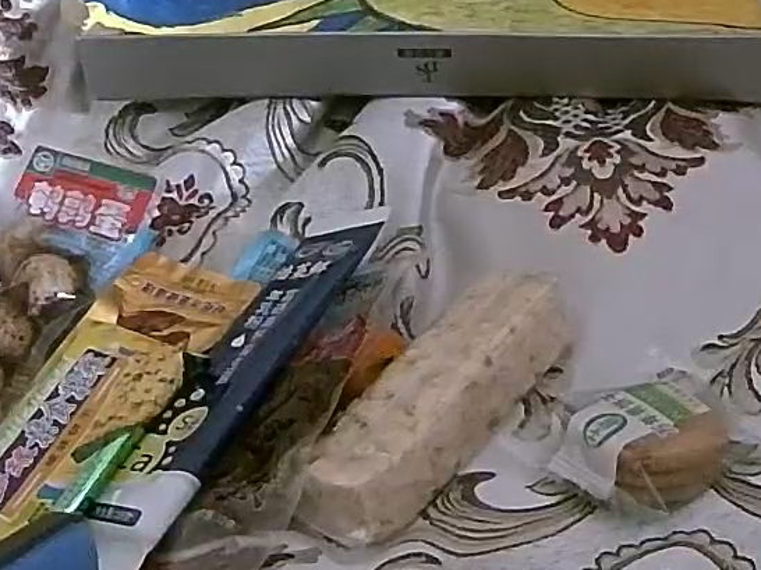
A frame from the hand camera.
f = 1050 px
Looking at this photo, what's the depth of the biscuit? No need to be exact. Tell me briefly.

It's roughly 31 cm from the lens.

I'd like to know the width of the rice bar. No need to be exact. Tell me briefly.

Around 4 cm across.

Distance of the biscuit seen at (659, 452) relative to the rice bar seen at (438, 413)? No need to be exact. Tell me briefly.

The distance is about 7 cm.

